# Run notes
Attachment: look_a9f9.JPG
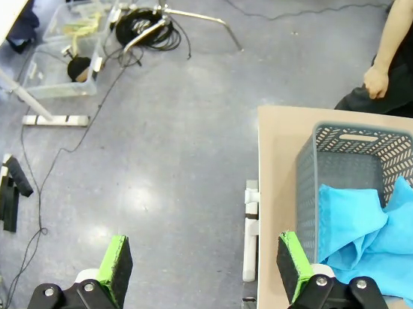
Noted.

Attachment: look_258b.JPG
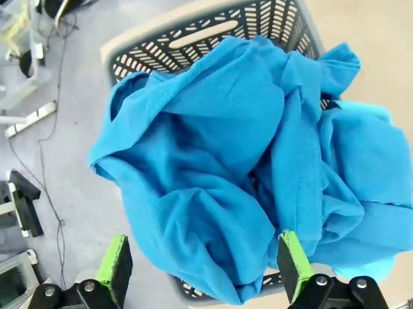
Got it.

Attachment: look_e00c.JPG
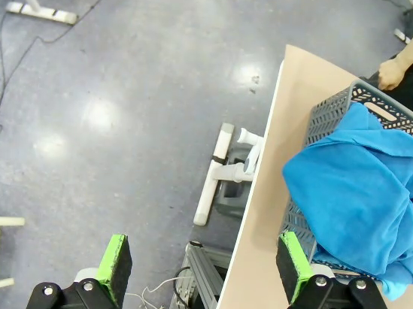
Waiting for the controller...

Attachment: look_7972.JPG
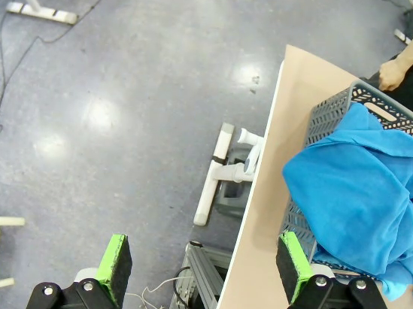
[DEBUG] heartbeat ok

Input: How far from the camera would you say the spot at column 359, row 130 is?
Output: Approx. 1.0 feet.
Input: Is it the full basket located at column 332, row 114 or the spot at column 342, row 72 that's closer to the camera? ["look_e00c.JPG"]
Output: The full basket located at column 332, row 114.
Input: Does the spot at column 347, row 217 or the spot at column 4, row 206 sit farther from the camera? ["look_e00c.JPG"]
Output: The spot at column 4, row 206.
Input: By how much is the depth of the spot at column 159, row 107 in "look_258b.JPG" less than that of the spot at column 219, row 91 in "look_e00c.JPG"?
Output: 3.9 feet.
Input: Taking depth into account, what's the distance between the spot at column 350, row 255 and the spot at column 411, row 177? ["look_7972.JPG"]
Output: Approx. 0.4 feet.
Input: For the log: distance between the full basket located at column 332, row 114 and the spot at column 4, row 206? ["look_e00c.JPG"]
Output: Approx. 4.8 feet.
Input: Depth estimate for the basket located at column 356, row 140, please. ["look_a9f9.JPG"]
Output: Approx. 1.5 feet.
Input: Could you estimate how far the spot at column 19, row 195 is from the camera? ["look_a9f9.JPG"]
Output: Approx. 4.6 feet.
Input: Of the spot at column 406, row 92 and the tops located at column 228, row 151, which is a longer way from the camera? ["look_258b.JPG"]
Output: The spot at column 406, row 92.
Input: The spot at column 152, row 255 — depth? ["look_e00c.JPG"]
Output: Approx. 4.1 feet.
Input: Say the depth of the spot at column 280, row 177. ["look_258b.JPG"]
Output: Approx. 0.6 feet.
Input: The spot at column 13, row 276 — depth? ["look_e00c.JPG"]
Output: Approx. 3.6 feet.
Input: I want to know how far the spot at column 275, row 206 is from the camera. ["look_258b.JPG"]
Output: Approx. 0.6 feet.
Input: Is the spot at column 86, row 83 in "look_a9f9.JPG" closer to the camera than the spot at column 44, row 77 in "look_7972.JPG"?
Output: No.
